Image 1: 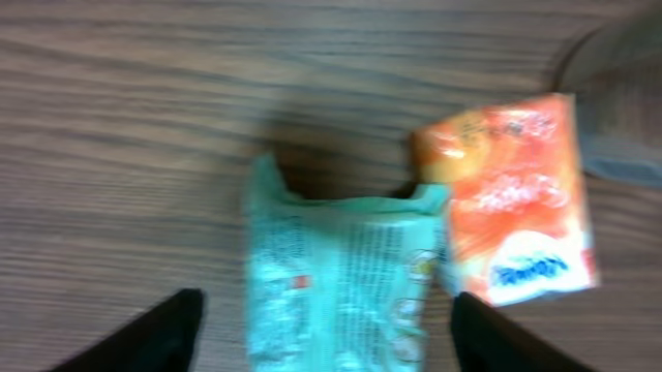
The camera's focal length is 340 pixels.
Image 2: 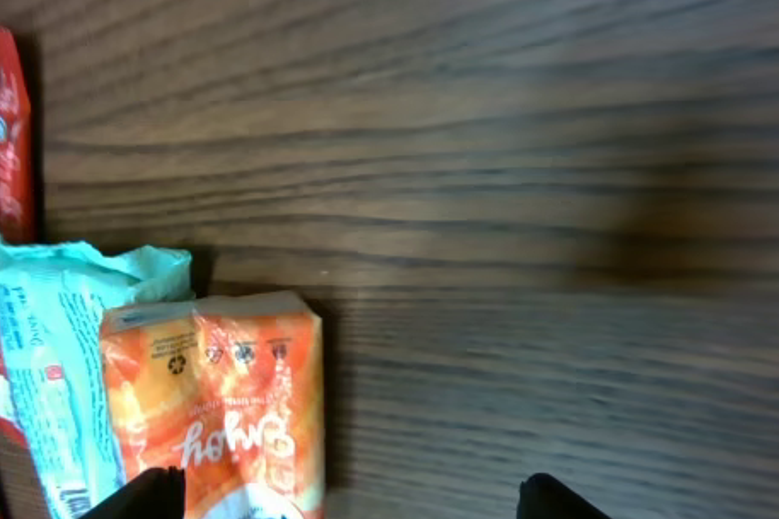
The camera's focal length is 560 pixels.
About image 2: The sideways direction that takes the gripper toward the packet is left.
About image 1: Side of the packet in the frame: right.
